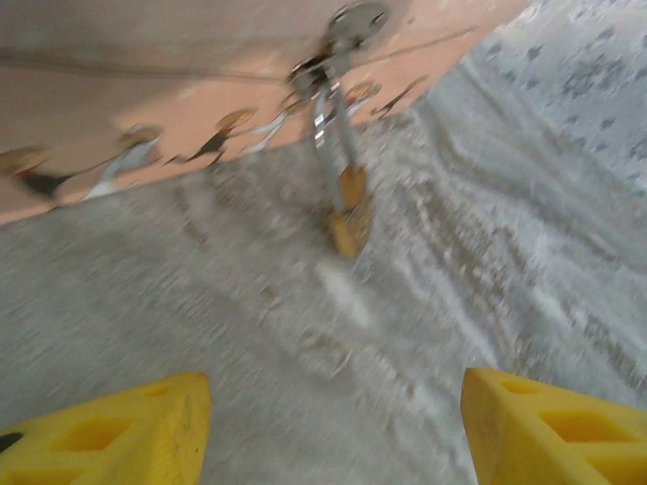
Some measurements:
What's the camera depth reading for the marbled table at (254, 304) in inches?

5.6 inches.

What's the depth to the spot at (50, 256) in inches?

4.5 inches.

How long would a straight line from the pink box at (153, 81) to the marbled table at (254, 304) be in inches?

3.2 inches.

